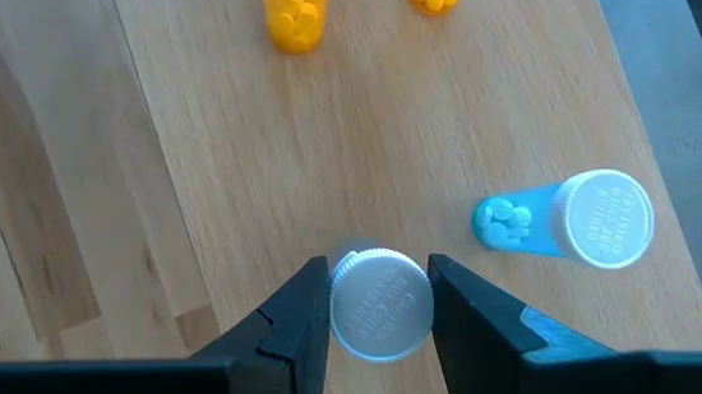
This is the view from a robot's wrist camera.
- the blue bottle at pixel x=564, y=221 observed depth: 109 mm.
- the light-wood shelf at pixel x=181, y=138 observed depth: 154 mm.
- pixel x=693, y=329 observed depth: 179 mm.
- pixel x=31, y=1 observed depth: 286 mm.
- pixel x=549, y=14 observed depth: 180 mm.
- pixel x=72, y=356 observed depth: 272 mm.
